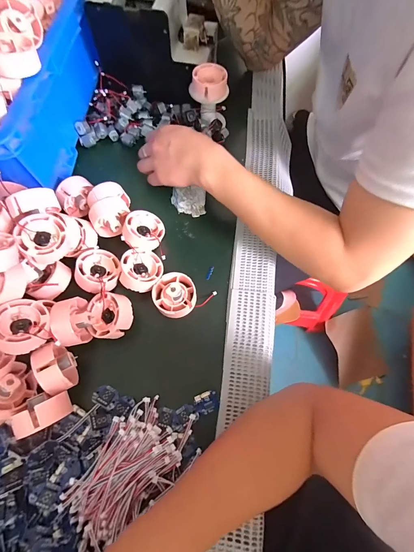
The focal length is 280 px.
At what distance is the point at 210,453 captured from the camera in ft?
0.876

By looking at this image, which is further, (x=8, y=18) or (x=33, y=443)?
(x=8, y=18)

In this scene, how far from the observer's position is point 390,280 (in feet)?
3.627

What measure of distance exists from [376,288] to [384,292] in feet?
0.115

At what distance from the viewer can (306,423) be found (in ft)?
0.872

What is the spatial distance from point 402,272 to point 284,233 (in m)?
1.002

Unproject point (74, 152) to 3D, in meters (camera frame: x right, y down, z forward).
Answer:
(-0.207, -0.192, 0.442)

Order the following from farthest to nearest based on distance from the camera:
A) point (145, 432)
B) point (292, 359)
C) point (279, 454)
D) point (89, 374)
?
point (292, 359)
point (89, 374)
point (145, 432)
point (279, 454)

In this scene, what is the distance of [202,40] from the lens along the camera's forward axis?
47.8 centimetres

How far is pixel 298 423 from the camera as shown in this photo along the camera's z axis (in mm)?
269

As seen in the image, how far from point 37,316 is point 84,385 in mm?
106

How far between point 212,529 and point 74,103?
1.891ft

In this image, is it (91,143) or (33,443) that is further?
(91,143)

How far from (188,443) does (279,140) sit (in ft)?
1.595

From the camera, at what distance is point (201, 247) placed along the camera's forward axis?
413 millimetres

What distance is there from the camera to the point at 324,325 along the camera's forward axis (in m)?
0.978

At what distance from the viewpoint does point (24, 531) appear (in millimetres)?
269

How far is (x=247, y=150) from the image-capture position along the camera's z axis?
1.606 ft

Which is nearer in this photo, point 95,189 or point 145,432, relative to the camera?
point 145,432

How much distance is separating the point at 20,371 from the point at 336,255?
38.4 centimetres

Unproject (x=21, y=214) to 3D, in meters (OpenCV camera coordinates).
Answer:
(-0.217, -0.072, 0.331)

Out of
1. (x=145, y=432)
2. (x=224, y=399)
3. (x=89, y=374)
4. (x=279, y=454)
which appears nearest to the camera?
(x=279, y=454)

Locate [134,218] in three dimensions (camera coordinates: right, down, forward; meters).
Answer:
(-0.100, -0.079, 0.392)
